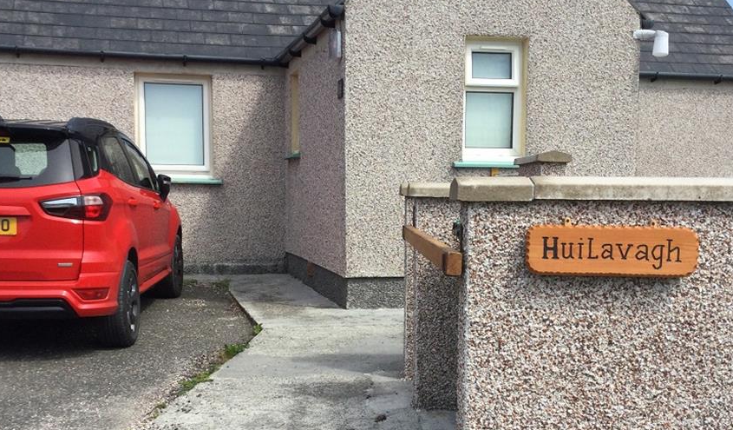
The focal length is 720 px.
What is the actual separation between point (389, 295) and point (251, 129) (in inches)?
149

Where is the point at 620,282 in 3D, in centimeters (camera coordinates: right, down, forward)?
(78, 21, 222)

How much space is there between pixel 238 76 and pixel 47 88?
2.60m

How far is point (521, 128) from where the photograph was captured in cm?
816

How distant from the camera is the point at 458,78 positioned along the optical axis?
7.81 meters

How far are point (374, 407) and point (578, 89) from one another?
521 cm

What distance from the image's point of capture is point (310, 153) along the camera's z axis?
888cm

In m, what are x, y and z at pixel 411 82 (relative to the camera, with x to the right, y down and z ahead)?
(0.48, -1.43, 7.67)

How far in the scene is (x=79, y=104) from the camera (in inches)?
385

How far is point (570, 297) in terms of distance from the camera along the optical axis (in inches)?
87.1

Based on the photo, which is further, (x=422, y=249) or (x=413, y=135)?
(x=413, y=135)

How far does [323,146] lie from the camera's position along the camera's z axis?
8.32m

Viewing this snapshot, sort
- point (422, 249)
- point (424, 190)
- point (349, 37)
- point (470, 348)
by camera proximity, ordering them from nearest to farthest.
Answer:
point (470, 348) < point (422, 249) < point (424, 190) < point (349, 37)

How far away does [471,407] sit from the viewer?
2.20 m

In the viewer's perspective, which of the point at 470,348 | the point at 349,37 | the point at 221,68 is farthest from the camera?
the point at 221,68

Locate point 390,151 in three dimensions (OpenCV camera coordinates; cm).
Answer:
(26, -68, 769)

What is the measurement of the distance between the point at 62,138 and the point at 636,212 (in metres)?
4.42

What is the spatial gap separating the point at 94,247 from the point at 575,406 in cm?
400

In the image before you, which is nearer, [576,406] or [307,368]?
[576,406]

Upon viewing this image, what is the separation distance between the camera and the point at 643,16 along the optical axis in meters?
8.16

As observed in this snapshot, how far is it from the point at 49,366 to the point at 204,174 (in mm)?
5312

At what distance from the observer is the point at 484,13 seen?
7.81m

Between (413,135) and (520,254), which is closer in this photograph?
(520,254)
